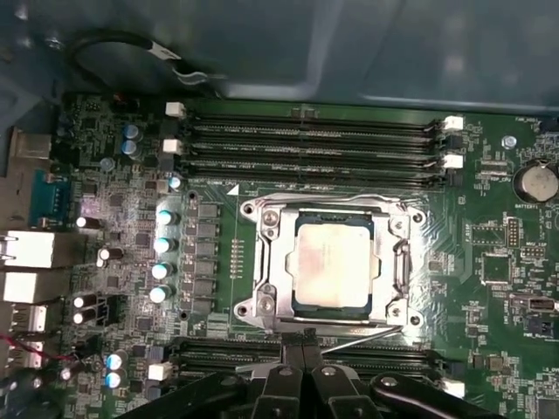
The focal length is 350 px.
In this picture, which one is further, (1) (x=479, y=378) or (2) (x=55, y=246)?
(1) (x=479, y=378)

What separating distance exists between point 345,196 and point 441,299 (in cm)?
7.7

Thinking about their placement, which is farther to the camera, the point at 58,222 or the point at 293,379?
the point at 58,222

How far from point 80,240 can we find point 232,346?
100mm

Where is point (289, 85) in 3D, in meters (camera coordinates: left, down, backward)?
(-0.006, -0.070, -0.189)

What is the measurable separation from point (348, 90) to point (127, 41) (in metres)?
0.109

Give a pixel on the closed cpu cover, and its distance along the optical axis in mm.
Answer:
(272, 262), 186 mm

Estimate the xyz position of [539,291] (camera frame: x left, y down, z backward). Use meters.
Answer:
(-0.145, 0.043, -0.190)

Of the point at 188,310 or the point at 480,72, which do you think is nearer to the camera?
the point at 480,72

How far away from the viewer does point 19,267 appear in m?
0.165

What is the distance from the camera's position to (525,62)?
149 mm

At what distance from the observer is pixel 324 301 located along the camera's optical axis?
18.1 centimetres

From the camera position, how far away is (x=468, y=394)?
186 millimetres

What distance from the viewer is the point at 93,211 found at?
19.3cm

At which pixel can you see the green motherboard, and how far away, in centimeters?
[490, 296], 19.0 centimeters

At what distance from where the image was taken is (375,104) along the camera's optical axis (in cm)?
19.6

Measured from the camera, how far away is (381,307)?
0.600 ft

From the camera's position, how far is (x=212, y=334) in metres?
0.188

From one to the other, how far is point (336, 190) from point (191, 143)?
84mm
